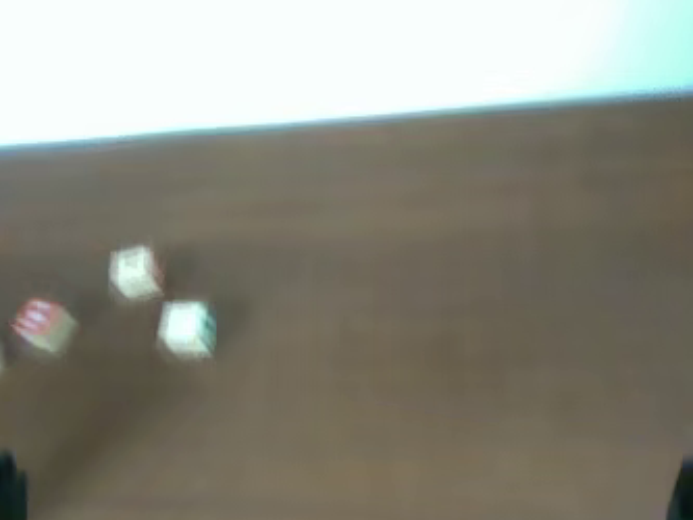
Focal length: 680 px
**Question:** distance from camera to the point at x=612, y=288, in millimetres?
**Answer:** Its depth is about 520 millimetres.

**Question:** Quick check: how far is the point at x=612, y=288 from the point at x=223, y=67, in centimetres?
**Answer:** Just about 40.3 centimetres.

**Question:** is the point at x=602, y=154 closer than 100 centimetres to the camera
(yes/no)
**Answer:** Yes.

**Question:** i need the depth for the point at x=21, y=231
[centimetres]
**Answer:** Depth: 63.8 centimetres.

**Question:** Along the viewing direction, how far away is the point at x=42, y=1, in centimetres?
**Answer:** Its depth is about 58.6 centimetres.

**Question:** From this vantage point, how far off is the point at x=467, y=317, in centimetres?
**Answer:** Somewhere near 52.3 centimetres.

